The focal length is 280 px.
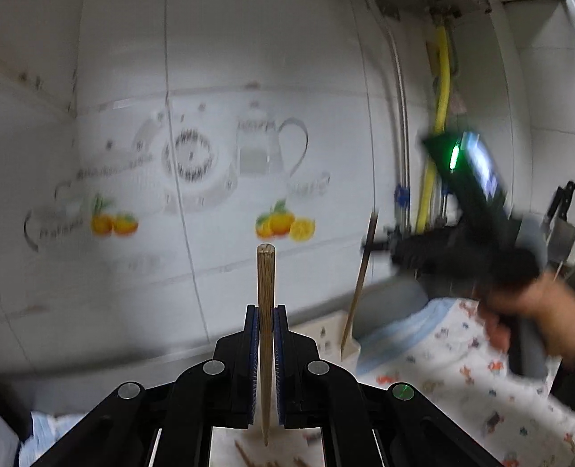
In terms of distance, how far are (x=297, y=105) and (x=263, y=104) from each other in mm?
55

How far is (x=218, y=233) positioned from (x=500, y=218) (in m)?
0.334

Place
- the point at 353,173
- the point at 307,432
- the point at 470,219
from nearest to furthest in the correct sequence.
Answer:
the point at 470,219, the point at 307,432, the point at 353,173

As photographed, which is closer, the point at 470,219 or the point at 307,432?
the point at 470,219

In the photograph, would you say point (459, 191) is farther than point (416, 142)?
No

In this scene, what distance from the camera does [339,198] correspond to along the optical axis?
45.4cm

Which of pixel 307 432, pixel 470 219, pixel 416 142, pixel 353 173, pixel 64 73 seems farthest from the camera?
pixel 416 142

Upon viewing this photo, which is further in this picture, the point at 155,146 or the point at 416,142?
the point at 416,142

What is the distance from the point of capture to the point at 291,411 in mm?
62

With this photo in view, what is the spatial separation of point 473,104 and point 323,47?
42.6 cm

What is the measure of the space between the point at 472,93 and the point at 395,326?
60.2cm

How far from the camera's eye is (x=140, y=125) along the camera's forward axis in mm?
294

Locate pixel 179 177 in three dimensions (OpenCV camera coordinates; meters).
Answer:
(-0.139, -0.074, 0.334)

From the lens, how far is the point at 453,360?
0.425m

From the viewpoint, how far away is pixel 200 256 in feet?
1.216

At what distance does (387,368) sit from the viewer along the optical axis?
0.444 metres

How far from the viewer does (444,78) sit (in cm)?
39.3

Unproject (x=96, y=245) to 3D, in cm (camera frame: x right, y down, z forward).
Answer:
(-25.1, 1.4, 30.0)

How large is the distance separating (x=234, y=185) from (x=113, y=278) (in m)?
0.216

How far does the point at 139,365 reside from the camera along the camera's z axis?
1.083 feet

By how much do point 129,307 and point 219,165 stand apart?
9.48 inches

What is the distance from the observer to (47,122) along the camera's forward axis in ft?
0.753

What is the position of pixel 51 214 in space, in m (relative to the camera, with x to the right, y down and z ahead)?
(-0.306, -0.028, 0.259)
